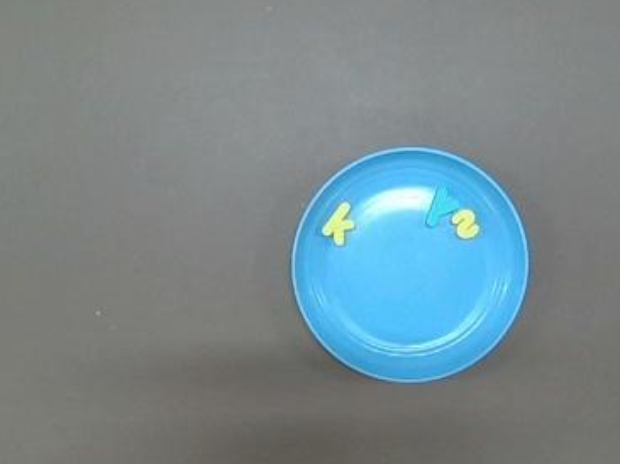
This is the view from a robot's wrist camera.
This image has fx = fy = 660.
Seen from the camera, the spot at (598, 87) lies at a depth of 55.8 centimetres.
The image puts the spot at (358, 173) at a depth of 55.2 centimetres.
From the look of it, the spot at (183, 178) is 57.4 centimetres from the camera.
Measured from the camera, the spot at (7, 9) is 57.6 centimetres away.
